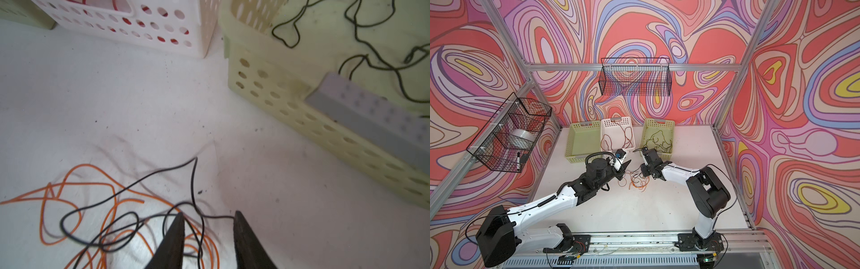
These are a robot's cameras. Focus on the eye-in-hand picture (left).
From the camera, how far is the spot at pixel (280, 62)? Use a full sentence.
From where the picture was taken, the spot at pixel (280, 62) is about 0.074m away.
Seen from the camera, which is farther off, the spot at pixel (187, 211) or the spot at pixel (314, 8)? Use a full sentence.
Between the spot at pixel (187, 211) and the spot at pixel (314, 8), the object deeper in the scene is the spot at pixel (314, 8).
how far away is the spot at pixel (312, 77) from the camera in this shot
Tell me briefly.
The spot at pixel (312, 77) is at a depth of 0.071m.
